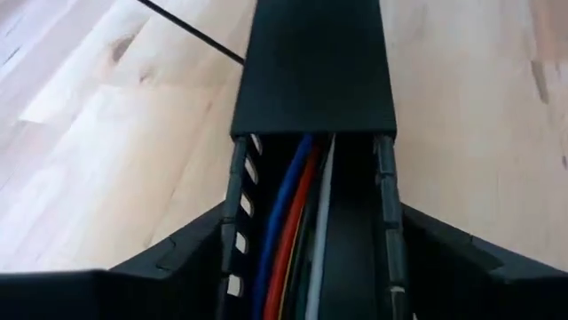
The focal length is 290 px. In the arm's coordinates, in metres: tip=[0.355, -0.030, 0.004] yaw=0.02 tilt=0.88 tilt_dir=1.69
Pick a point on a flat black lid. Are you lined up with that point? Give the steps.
Flat black lid: at (310, 61)
Spot straight below the gripper: (312, 213)
Offset right in the picture: about 0.002 m
Offset up in the picture: about 0.045 m
Picture right, in the arm's axes = (cos(yaw), sin(yaw)) = (cos(0.02), sin(0.02)) = (1.000, 0.020)
Picture up, in the arm's axes = (-sin(yaw), cos(yaw)) = (-0.020, 1.000)
Move = offset right * picture right + offset up * picture up = 0.002 * (1.000, 0.020) + 0.045 * (-0.020, 1.000) = (0.001, 0.045) m
Target = tip + move = (0.355, -0.030) + (0.001, 0.045) = (0.356, 0.015) m
Distance to move = sqrt(0.001^2 + 0.045^2) = 0.045 m
Lined up (within 0.02 m)? 0.045 >= 0.02, so no
